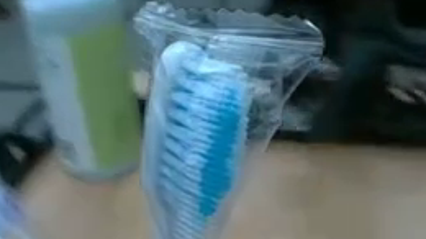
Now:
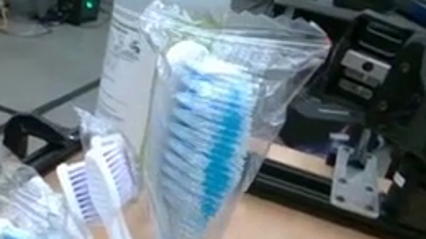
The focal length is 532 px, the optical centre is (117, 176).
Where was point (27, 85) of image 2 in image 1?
hidden
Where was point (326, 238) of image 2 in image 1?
[274, 163]
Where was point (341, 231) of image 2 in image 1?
[289, 152]
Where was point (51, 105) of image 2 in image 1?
hidden
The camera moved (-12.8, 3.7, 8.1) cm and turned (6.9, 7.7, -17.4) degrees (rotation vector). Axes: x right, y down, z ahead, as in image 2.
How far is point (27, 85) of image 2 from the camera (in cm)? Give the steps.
In image 1: hidden, so can't triangulate
Depth ≈ 322.6 cm
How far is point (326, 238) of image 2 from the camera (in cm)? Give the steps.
In image 1: (274, 163)
Lens distortion: small
Without the rotation = (274, 163) rotated by (-6.9, -7.7, 17.4) degrees = (188, 262)
Disparity in x = 188 - 326 = -138 px
Pixels from centre = 188 - 117 = 71 px
Depth = (focal length · move right - pixels from centre · move ahead) / disparity = (532 · (-12.8) - 71 · 8.1) / (-138) = (-6809.6 - 575.1) / (-138) = -7384.7 / (-138) = 53.5 cm
